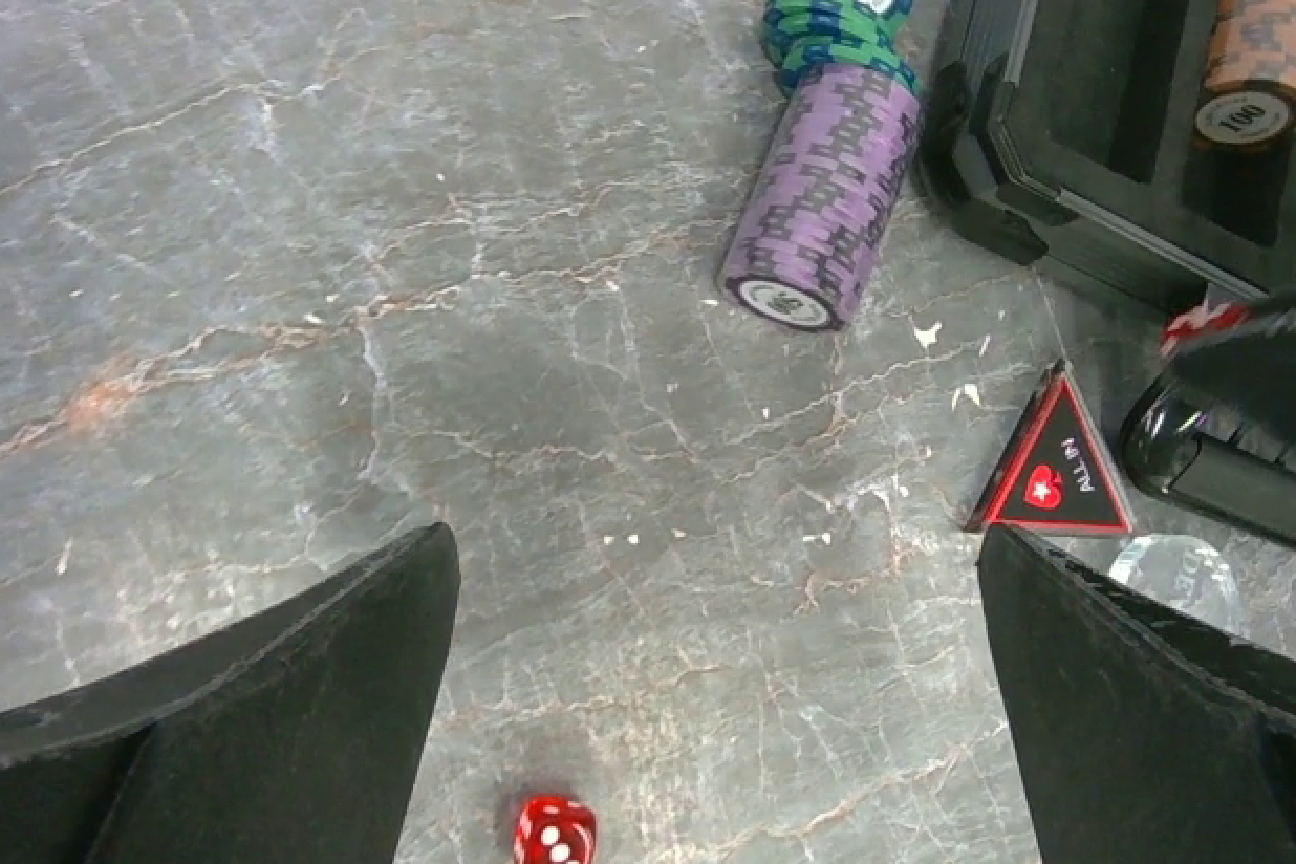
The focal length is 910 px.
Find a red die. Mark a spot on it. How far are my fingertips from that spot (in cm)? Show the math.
Where the fingertips would meet: pixel (717, 548), depth ≈ 14.9 cm
Red die: pixel (556, 825), depth ≈ 22.9 cm
Forward = object depth - fingertip depth = 22.9 - 14.9 = 8.0 cm
Right of the fingertips ≈ -4.2 cm
Down from the fingertips ≈ 8.0 cm
Distance = √(forward² + right² + down²) = √(8.0² + (-4.2)² + 8.0²) = 12.1 cm
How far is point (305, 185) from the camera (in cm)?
23.3
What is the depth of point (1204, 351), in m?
0.23
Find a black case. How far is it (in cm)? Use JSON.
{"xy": [1076, 181], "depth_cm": 25.9}
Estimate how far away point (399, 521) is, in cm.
23.6
